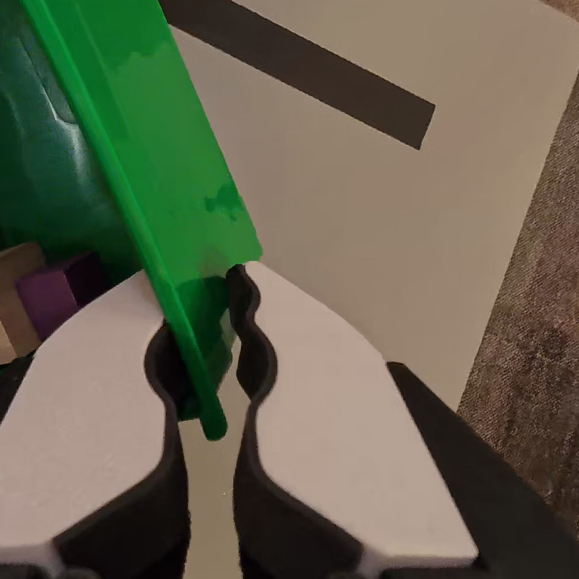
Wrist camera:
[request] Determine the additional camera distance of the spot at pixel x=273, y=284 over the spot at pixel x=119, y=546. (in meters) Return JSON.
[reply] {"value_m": 0.052}
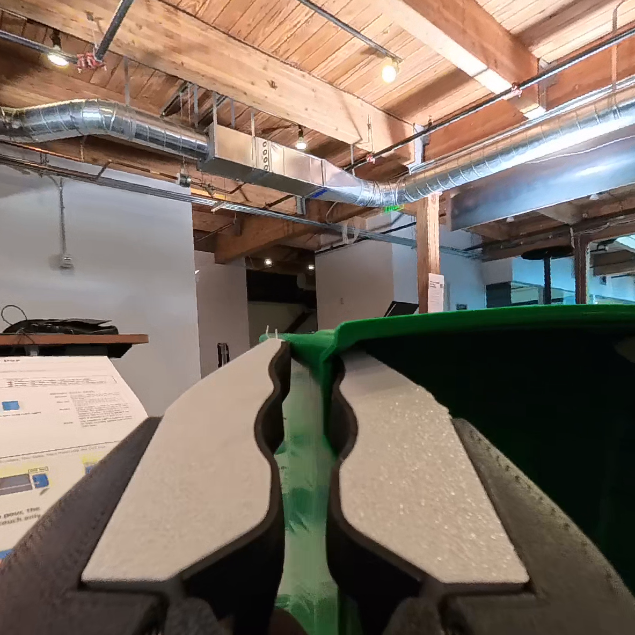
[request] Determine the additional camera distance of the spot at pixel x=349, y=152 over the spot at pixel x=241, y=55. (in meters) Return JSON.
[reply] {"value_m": 1.507}
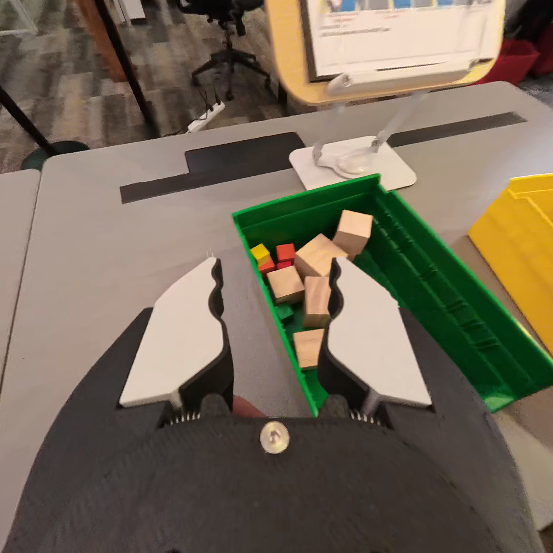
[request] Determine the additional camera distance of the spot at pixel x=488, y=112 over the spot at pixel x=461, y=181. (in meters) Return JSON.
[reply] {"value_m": 0.129}
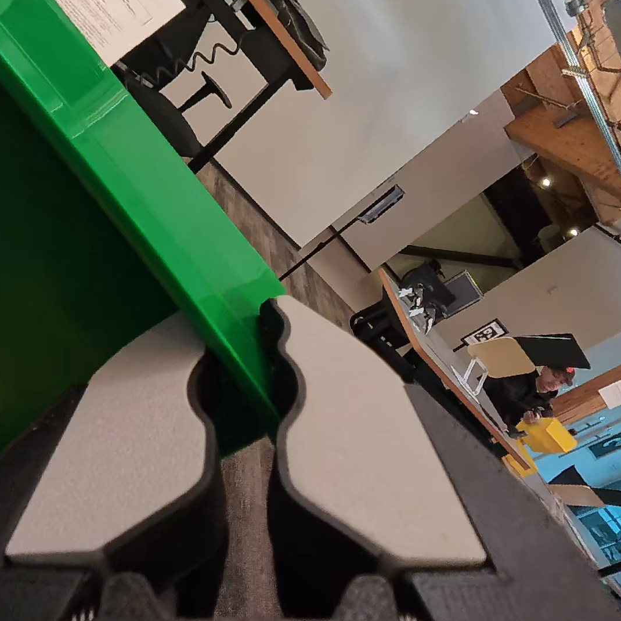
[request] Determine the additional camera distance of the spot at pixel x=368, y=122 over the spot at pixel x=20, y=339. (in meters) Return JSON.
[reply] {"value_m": 4.436}
